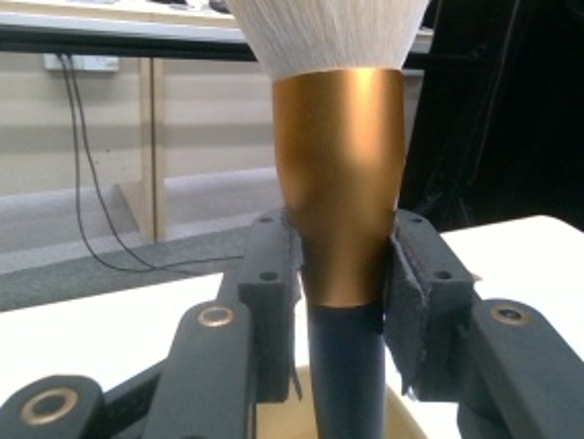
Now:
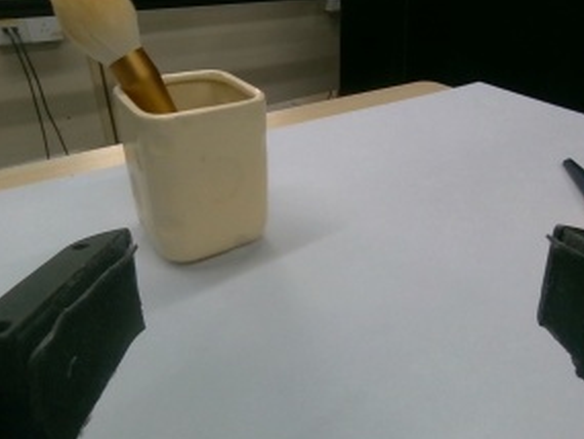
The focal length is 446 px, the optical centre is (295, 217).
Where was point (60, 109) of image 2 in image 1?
[100, 141]
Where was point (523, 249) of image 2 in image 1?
out of view
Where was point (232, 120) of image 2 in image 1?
out of view
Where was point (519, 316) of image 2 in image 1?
out of view
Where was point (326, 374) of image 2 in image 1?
out of view
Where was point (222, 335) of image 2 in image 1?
out of view
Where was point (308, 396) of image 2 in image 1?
out of view
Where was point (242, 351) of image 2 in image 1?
out of view
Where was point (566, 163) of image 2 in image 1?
out of view
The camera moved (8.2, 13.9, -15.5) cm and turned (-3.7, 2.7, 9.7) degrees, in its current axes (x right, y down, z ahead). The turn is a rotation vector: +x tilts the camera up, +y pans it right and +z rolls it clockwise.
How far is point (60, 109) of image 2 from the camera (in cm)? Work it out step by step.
Match in image 1: (100, 141)
Lens distortion: small
With the camera's turn undone = (100, 141) rotated by (3.7, -2.7, -9.7) degrees = (59, 146)
Shift in y = 146 - 109 = 37 px
Pixels from centre = 146 - 217 = -71 px
Depth = (focal length * move down - pixels from centre * move ahead) / shift = (446 * 13.9 - (-71) * (-15.5)) / 37 = (6199.4 - 1100.5) / 37 = 5098.9 / 37 = 137.8 cm
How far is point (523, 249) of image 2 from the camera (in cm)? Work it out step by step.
Match in image 1: out of view, so can't triangulate
Depth by eye ≈ 33.2 cm
